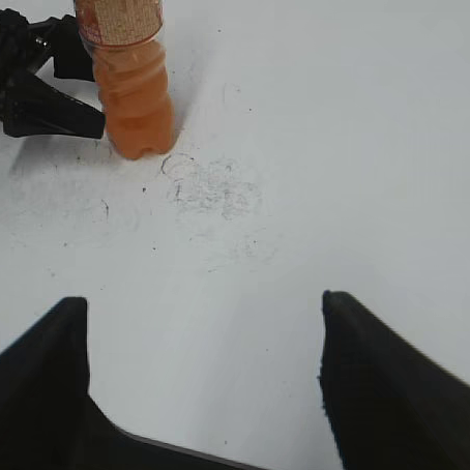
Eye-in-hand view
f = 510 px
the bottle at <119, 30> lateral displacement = 4.9 centimeters left
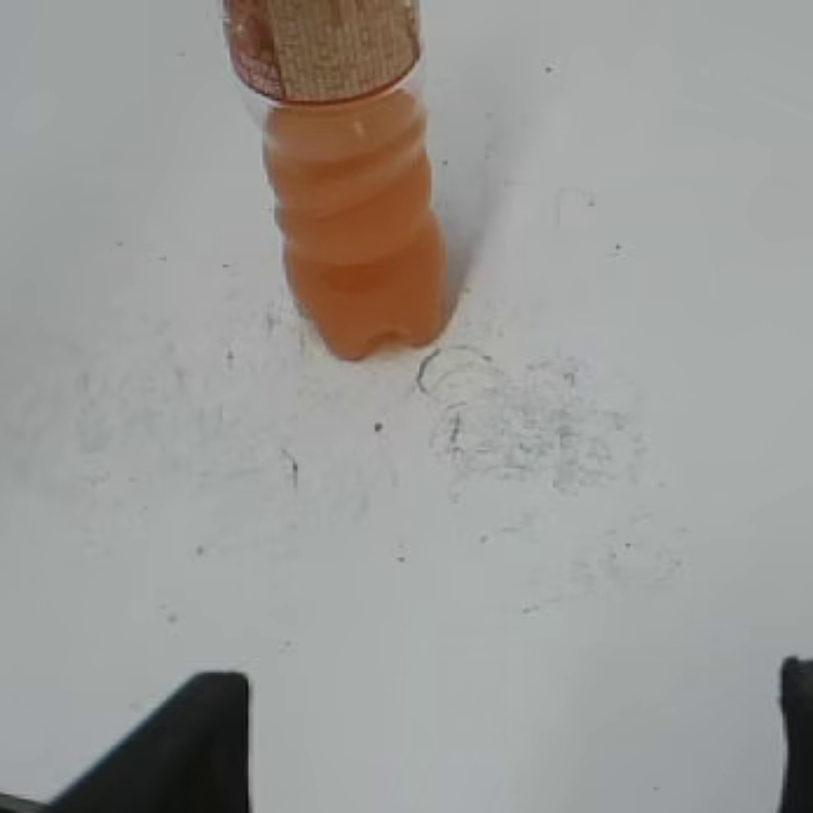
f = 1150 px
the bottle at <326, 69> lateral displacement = 4.8 centimeters left
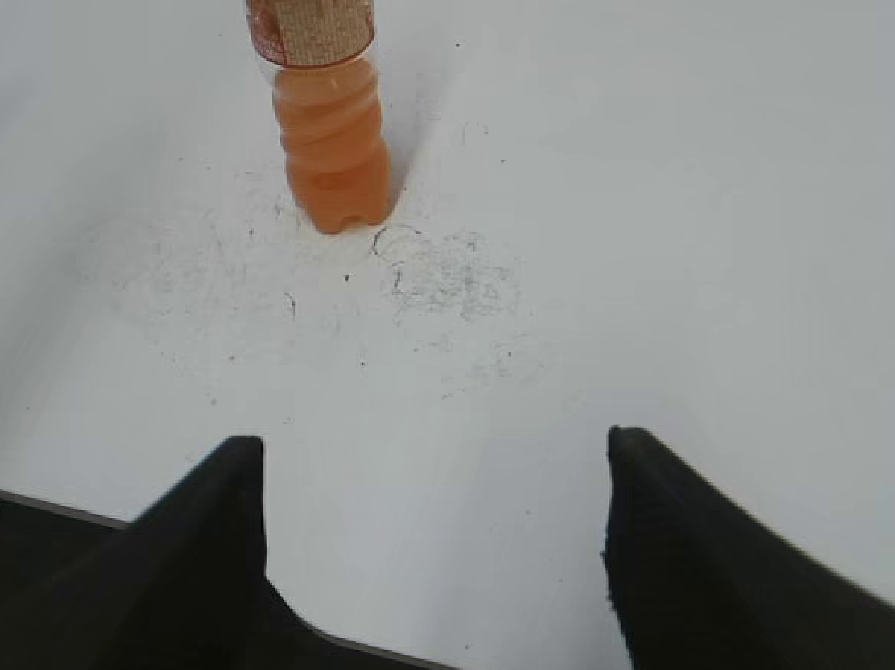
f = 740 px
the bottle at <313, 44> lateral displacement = 4.8 centimeters left
